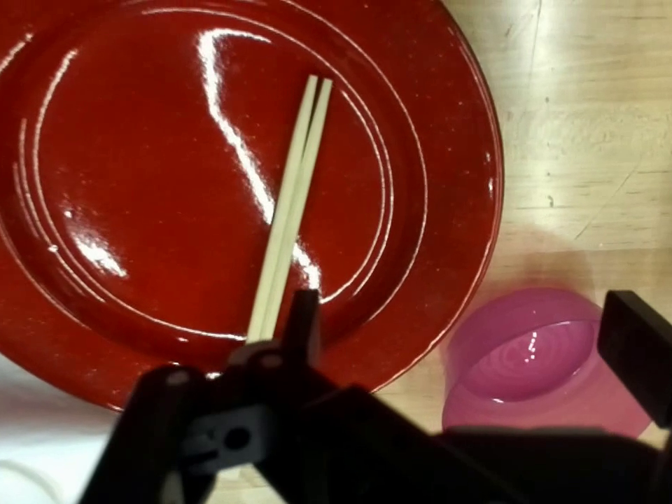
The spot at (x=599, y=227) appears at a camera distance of 26 centimetres.
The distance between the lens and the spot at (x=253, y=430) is 11 centimetres.
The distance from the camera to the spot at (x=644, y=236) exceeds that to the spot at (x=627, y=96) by 4 centimetres.
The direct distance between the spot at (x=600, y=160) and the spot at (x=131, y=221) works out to 23 centimetres.
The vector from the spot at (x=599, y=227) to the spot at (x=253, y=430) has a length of 22 centimetres.
